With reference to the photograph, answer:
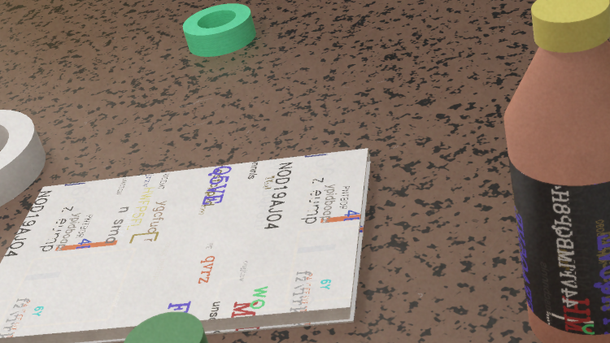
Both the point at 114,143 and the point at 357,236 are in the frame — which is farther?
the point at 114,143

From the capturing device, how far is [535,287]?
18.31 inches

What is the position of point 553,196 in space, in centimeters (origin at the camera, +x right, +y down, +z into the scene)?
(10.2, 1.0, 42.4)

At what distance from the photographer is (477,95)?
684 millimetres

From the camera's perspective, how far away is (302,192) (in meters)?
0.613

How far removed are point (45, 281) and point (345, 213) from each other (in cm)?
17.5

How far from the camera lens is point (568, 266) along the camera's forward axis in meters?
0.442

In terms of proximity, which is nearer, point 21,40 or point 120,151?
point 120,151

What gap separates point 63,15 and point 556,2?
2.127ft

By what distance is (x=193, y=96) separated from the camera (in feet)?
2.527

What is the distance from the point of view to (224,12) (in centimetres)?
84.7

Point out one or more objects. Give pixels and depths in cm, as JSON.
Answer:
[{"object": "bottle", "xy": [586, 184], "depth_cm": 41.6}, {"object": "book", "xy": [180, 253], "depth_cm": 58.6}]

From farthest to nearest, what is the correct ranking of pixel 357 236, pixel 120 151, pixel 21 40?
1. pixel 21 40
2. pixel 120 151
3. pixel 357 236

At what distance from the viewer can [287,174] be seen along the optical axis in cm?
63.3

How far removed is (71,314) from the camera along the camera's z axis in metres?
0.561

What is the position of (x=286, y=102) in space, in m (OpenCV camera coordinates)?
(-0.013, -0.048, 0.731)

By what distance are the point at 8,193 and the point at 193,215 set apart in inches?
6.09

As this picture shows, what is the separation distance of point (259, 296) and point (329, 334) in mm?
45
